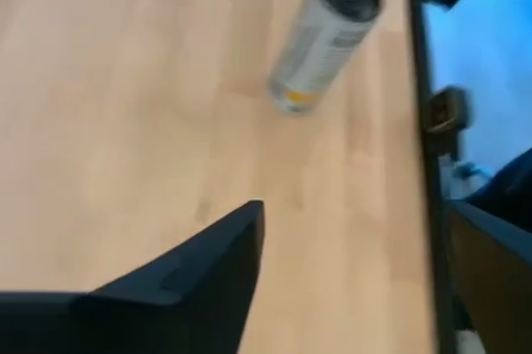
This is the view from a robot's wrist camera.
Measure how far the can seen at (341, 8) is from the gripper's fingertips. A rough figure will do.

About 203 mm.

